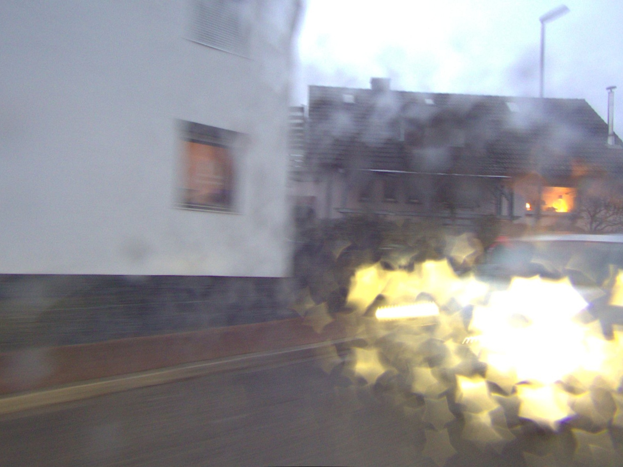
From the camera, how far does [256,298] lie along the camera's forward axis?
6424mm

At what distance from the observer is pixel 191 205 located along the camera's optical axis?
609 centimetres

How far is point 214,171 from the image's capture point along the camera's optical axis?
6736 millimetres

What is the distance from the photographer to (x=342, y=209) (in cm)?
1446

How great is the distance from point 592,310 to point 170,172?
5311mm

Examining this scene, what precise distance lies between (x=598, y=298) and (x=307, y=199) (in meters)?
13.2

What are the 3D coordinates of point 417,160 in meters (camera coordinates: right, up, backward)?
(4.49, 2.98, -16.21)

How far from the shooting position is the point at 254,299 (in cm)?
640

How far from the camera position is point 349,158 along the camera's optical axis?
16.2 metres

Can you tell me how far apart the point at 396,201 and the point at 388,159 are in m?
1.80

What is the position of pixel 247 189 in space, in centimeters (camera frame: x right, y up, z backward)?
(-106, 70, -635)

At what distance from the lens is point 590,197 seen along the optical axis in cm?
1470

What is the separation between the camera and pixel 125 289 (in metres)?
5.34

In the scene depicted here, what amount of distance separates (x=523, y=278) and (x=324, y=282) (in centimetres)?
366

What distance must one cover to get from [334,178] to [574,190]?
10700 millimetres

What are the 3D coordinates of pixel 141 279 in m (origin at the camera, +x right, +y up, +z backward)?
(-2.42, -0.63, -5.43)

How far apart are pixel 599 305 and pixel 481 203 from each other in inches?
565

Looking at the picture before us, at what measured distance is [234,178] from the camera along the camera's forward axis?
6302 mm

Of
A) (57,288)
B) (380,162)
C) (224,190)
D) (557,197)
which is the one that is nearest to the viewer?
(57,288)

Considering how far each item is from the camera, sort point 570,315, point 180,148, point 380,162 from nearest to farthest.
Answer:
point 570,315, point 180,148, point 380,162

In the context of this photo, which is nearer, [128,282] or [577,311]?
[577,311]

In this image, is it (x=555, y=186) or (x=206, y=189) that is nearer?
(x=206, y=189)

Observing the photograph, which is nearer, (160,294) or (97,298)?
(97,298)
